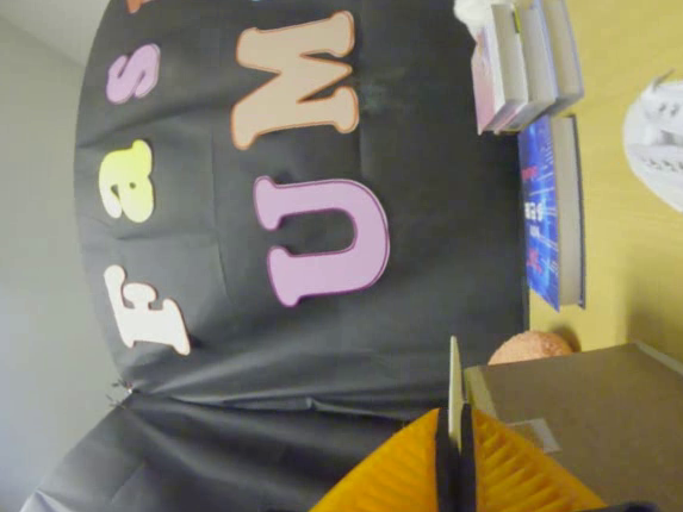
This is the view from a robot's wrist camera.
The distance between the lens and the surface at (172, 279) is 109 centimetres.
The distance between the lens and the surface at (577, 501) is 7 centimetres.
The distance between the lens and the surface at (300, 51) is 87 centimetres.
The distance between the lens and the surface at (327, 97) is 88 centimetres.
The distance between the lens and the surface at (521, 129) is 55 centimetres.
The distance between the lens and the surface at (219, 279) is 105 centimetres.
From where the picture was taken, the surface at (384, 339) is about 96 centimetres away.
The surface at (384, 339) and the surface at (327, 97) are 70 centimetres apart.
